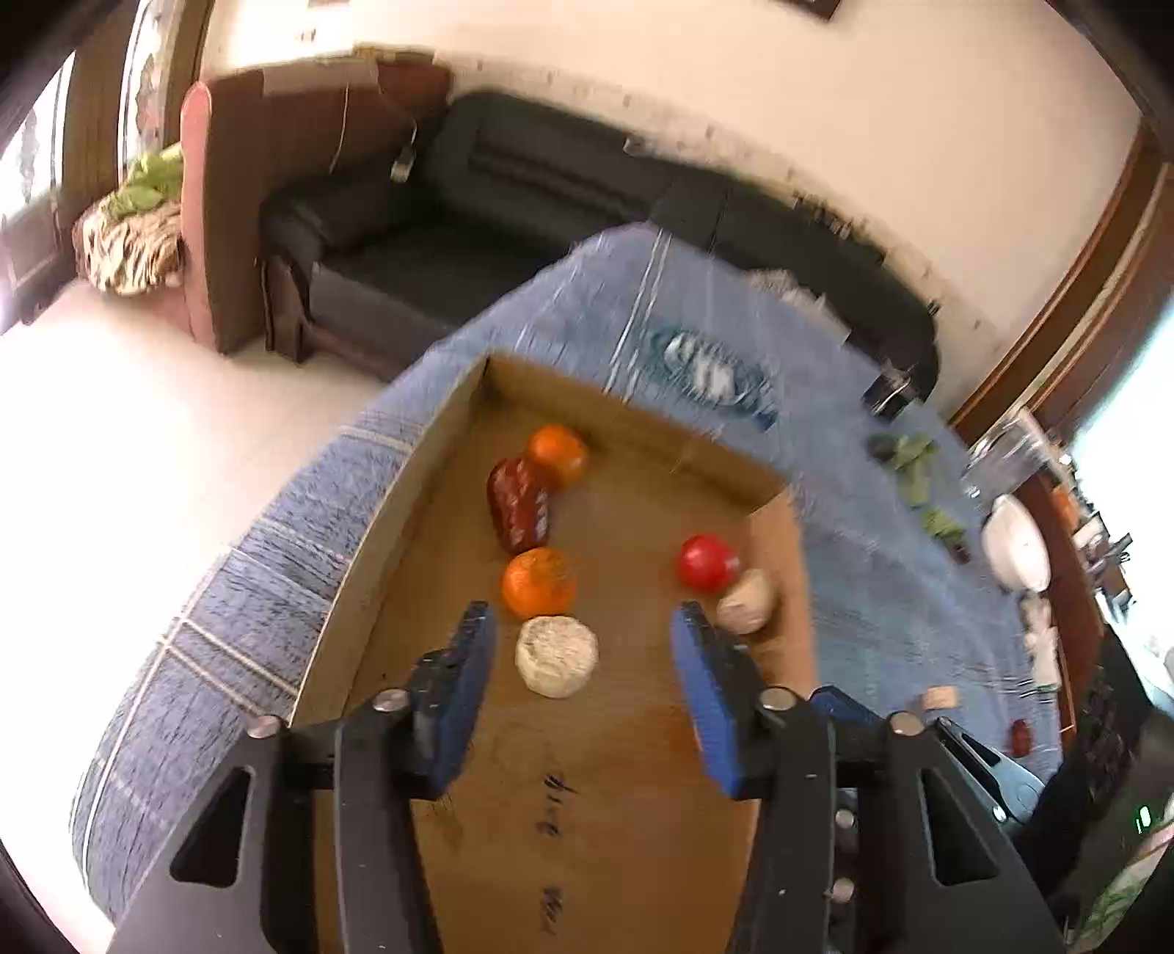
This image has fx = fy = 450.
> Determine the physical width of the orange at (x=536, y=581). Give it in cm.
3.0 centimetres.
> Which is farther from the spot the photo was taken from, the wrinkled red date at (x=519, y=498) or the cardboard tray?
The wrinkled red date.
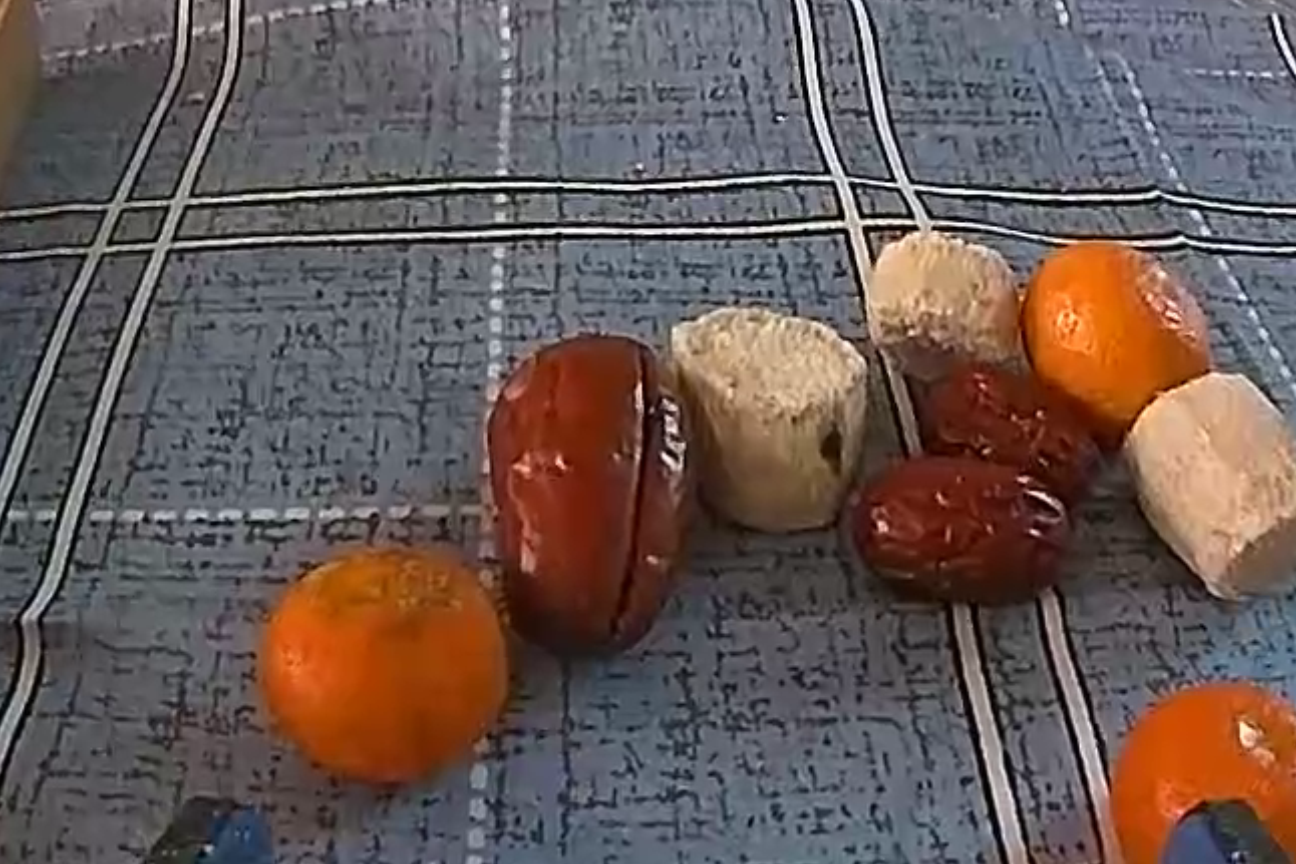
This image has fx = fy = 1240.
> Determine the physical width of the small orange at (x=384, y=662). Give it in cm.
3.2 centimetres.
